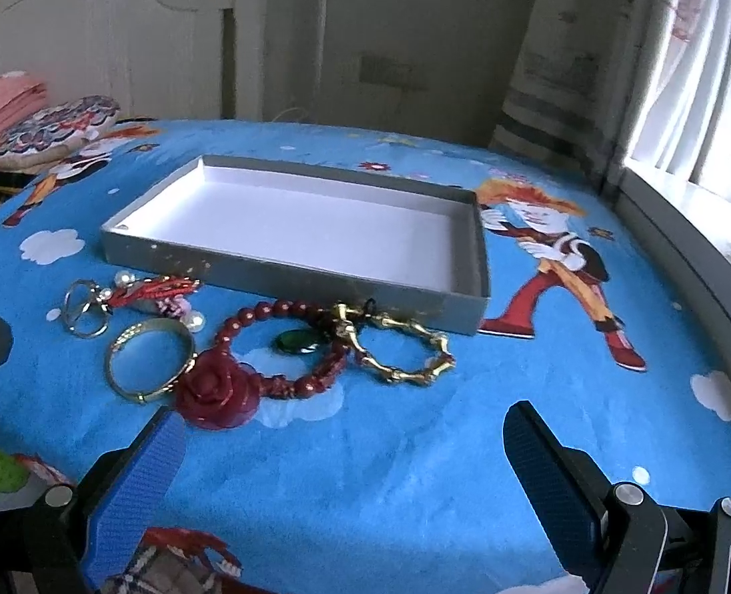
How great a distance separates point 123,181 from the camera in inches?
16.67

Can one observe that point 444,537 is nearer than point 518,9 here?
Yes

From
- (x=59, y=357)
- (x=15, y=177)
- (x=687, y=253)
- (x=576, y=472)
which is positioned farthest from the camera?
(x=15, y=177)

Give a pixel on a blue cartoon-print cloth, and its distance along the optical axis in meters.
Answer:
(378,459), 0.192 meters

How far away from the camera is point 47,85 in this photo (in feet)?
3.167

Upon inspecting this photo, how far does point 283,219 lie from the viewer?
36.4 cm

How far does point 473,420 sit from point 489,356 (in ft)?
0.179

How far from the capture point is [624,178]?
1.638 ft

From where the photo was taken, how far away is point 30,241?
1.008 feet

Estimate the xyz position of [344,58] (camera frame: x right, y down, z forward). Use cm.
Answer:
(-5.0, -63.2, 95.9)

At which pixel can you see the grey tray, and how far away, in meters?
[305,276], 0.261 meters

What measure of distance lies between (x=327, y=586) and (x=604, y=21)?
2.904 feet

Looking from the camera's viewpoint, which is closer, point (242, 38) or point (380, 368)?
point (380, 368)

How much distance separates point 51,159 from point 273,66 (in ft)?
2.055

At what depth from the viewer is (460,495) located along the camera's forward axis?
0.179m

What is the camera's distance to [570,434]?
211 mm

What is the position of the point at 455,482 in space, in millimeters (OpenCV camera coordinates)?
(45, 91, 185)

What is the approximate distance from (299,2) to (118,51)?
584 mm

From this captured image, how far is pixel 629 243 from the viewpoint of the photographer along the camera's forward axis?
437 mm

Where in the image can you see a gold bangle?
(148,356)
